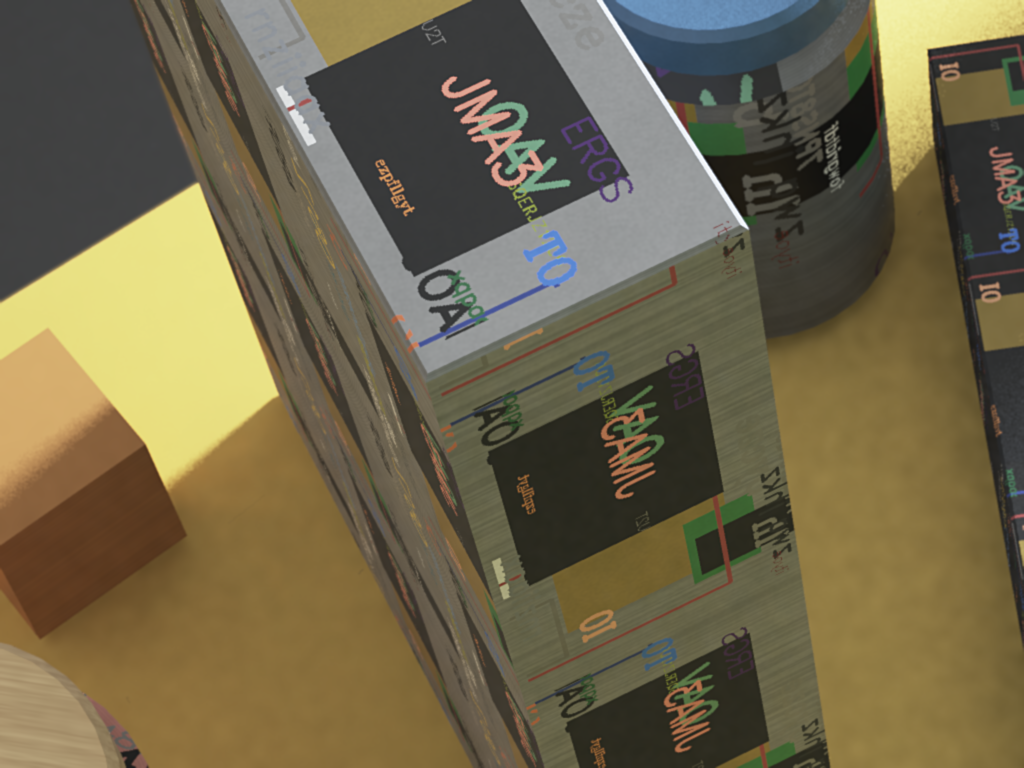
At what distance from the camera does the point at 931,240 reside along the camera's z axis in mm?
824

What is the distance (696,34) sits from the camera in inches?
28.31

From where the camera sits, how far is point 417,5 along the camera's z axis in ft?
1.704

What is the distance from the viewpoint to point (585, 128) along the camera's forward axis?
503 mm

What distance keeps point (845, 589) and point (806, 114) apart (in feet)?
0.360

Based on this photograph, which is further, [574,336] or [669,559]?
[669,559]

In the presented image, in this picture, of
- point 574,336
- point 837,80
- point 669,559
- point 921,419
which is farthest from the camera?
point 921,419

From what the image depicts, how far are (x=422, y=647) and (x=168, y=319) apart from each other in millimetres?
137

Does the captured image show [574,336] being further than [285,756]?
No

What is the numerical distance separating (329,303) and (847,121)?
212 millimetres

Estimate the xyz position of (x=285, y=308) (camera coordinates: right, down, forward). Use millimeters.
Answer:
(-44, -15, 676)

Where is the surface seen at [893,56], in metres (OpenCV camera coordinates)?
(0.093, -0.080, 0.854)

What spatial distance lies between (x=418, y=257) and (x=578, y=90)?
1.40 inches

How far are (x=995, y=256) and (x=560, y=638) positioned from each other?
0.816 feet

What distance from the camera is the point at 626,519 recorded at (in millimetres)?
536

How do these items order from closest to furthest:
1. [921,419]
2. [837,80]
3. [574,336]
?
[574,336] → [837,80] → [921,419]

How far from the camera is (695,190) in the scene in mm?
494

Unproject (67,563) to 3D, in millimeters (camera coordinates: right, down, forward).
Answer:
(-100, 41, 787)

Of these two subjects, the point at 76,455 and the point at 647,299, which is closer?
the point at 647,299

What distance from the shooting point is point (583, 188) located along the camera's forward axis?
49.7 centimetres

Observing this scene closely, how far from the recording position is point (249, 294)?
761 mm

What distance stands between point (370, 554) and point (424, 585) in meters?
0.112

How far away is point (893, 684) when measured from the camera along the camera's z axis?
2.505ft
